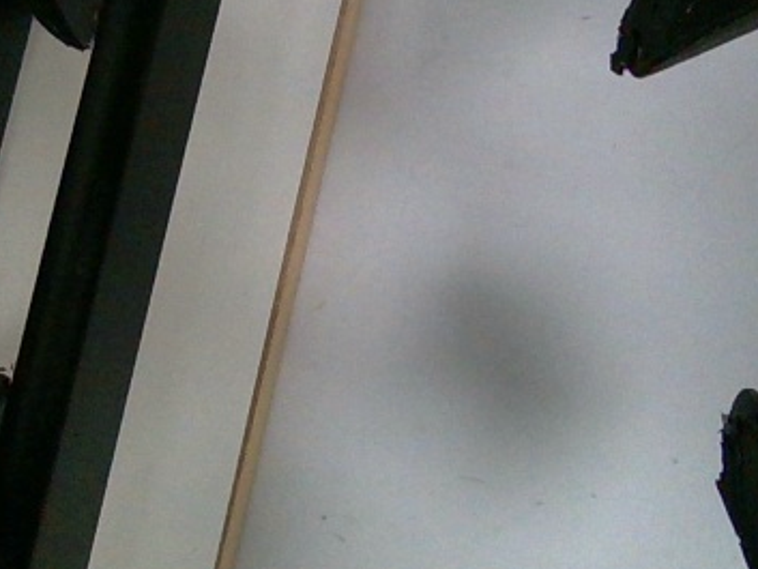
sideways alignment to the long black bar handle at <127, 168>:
Left 2.5 cm.
